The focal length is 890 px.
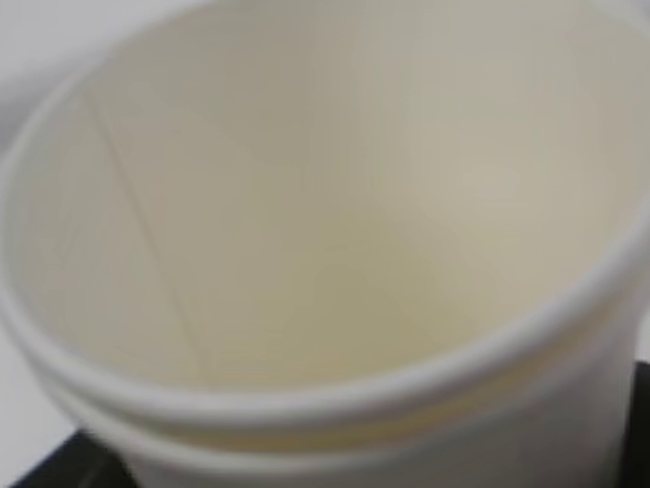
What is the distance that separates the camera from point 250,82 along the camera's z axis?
127mm

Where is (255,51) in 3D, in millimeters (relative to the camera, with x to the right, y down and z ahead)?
(-10, -27, 125)

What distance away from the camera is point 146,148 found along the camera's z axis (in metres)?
0.120

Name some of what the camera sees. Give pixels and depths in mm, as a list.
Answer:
- cup [346, 334]: 152 mm

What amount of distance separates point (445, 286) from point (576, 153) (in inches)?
1.58

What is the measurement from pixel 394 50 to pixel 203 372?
0.054 metres

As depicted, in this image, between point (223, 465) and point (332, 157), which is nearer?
point (223, 465)

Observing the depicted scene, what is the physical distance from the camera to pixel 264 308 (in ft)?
0.465

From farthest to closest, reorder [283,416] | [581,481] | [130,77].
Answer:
1. [130,77]
2. [581,481]
3. [283,416]

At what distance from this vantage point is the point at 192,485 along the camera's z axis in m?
0.081

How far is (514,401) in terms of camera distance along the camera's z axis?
7.4 cm

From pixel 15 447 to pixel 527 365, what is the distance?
0.680 ft

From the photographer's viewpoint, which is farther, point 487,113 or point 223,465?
point 487,113

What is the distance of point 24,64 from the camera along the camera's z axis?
521 mm

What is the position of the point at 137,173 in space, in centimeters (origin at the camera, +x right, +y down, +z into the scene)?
(-2.4, -0.9, 12.0)

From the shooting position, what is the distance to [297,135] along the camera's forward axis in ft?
0.434

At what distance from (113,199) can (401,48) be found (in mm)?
44

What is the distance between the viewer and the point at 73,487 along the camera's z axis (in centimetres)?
8.9
